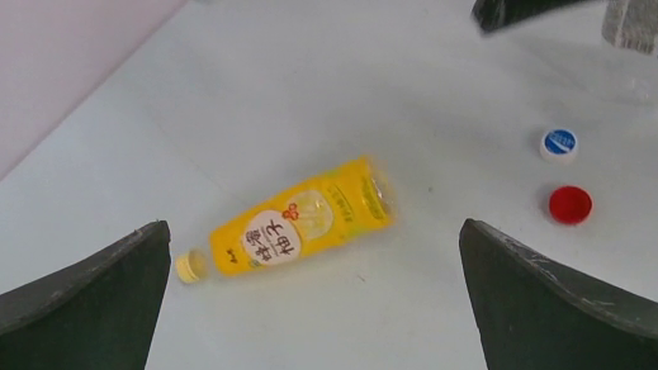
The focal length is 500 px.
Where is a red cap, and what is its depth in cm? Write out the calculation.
Location: (568, 204)
Endpoints: (570, 185), (570, 224)
Apparent span = 224 − 185 = 39 px
Actual span ≈ 3.4 cm
Depth = focal length × actual span ÷ apparent span = 500 × 3.4 ÷ 39 = 43.6 cm
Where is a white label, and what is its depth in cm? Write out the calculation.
Location: (270, 240)
Endpoints: (251, 221), (290, 260)
Apparent span = √((290 − 251)² + (260 − 221)²) = 55 px
Actual span ≈ 4.9 cm
Depth = focal length × actual span ÷ apparent span = 500 × 4.9 ÷ 55 = 44.5 cm
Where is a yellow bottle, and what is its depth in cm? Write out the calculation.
Location: (340, 204)
Endpoints: (269, 200), (294, 260)
Apparent span = √((294 − 269)² + (260 − 200)²) = 65 px
Actual span ≈ 5.8 cm
Depth = focal length × actual span ÷ apparent span = 500 × 5.8 ÷ 65 = 44.6 cm
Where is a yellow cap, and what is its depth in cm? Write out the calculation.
Location: (192, 265)
Endpoints: (176, 273), (206, 260)
Apparent span = √((206 − 176)² + (273 − 260)²) = 33 px
Actual span ≈ 3.0 cm
Depth = focal length × actual span ÷ apparent span = 500 × 3.0 ÷ 33 = 45.5 cm
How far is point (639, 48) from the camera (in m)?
0.361
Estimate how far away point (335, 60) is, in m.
0.564
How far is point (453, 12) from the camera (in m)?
0.536
